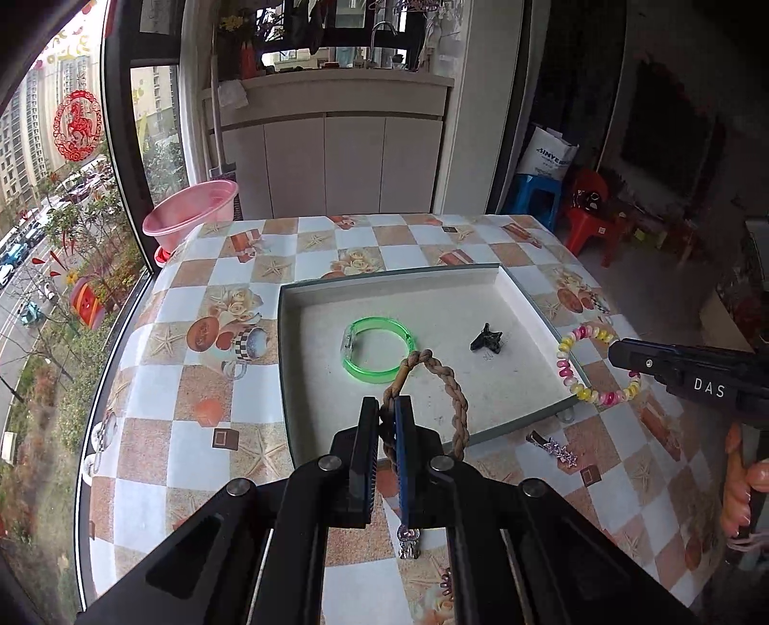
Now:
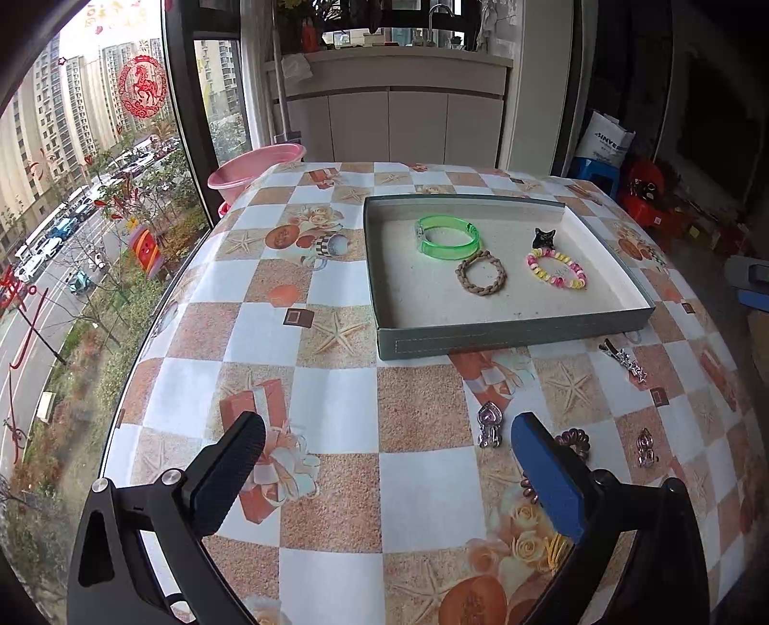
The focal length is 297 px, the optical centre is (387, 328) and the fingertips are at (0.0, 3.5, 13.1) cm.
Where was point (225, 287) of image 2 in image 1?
[154, 401]
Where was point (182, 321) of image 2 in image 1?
[123, 439]
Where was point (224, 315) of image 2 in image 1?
[159, 434]
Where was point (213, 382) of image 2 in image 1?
[162, 506]
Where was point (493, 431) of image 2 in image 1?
[411, 547]
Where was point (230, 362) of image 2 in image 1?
[173, 488]
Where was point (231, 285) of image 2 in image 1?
[160, 398]
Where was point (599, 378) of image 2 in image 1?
[524, 471]
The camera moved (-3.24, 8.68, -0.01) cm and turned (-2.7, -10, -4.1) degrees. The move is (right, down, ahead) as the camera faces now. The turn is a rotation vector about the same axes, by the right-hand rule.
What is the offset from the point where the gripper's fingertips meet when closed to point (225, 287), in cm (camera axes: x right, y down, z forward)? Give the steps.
Same point in image 1: (154, 401)
Lens distortion: too large to triangulate
Depth ~ 26.7 cm
Right of the camera ~ -16.5 cm
Down from the camera ~ -4.2 cm
From the fingertips = (right, down, depth) - fingertips = (-16.5, -4.2, 26.7) - (0.0, 3.5, 13.1) = (-16.5, -7.7, 13.6) cm
Between the fingers? no
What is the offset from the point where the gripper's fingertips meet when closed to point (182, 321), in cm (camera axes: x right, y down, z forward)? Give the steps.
Same point in image 1: (123, 439)
Lens distortion: too large to triangulate
Depth ~ 23.4 cm
Right of the camera ~ -19.6 cm
Down from the camera ~ -0.7 cm
From the fingertips = (right, down, depth) - fingertips = (-19.6, -0.7, 23.4) - (0.0, 3.5, 13.1) = (-19.6, -4.2, 10.3) cm
Between the fingers? no
